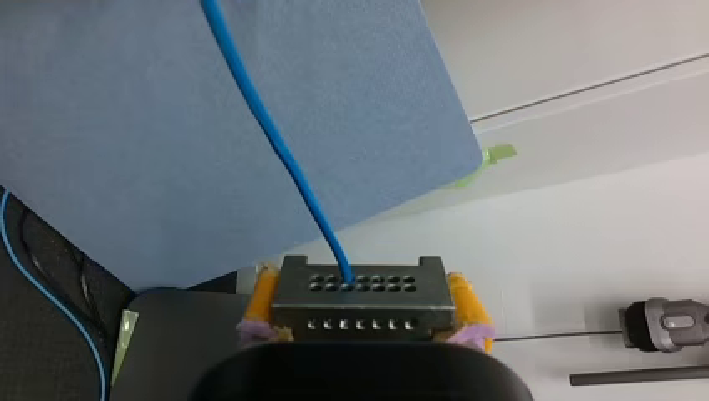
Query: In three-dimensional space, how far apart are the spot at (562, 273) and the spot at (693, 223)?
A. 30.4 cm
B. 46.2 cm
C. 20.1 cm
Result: C. 20.1 cm
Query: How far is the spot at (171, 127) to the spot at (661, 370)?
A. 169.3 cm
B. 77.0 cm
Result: B. 77.0 cm
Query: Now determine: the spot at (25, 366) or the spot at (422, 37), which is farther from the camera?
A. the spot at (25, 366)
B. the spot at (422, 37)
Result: A. the spot at (25, 366)
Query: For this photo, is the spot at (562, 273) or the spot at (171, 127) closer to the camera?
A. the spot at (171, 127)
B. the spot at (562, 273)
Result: A. the spot at (171, 127)
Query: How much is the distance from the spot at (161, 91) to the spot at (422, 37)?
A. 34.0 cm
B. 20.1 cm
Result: A. 34.0 cm
